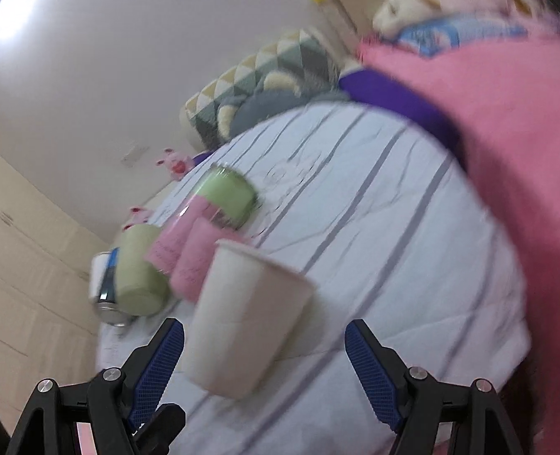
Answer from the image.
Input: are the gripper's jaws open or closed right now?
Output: they're open, with a gap between them.
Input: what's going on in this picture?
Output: a black gripper is reaching toward a pale cup-shaped object, with pink and green rounded objects behind it and pink fabric off to the right.
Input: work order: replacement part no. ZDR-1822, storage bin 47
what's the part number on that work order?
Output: the part number is ZDR-1822.
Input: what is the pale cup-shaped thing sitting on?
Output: a white surface with grey stripes
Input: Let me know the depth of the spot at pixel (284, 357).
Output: 156 mm.
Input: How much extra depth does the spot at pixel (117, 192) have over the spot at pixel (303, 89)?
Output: 643 mm.
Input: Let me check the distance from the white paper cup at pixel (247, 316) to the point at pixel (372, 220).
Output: 118 mm.
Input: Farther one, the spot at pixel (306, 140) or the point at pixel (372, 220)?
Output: The spot at pixel (306, 140).
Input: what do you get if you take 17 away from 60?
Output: 43
